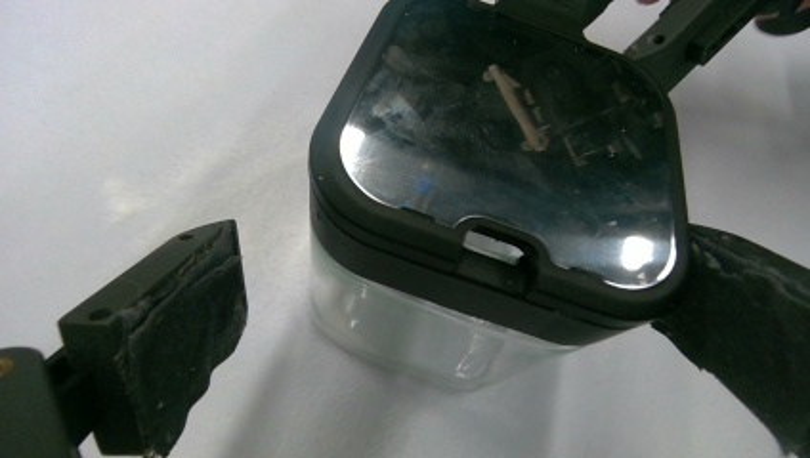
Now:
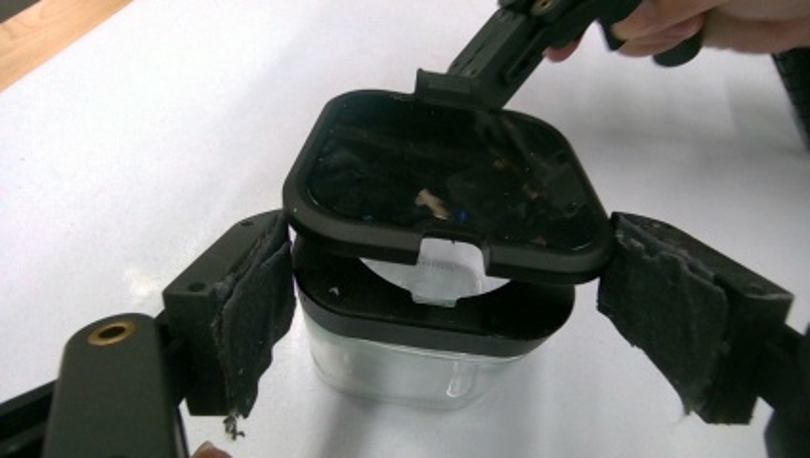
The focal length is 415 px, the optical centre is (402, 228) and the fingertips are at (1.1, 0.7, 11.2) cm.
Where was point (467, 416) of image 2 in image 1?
[474, 400]
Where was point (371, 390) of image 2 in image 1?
[369, 349]
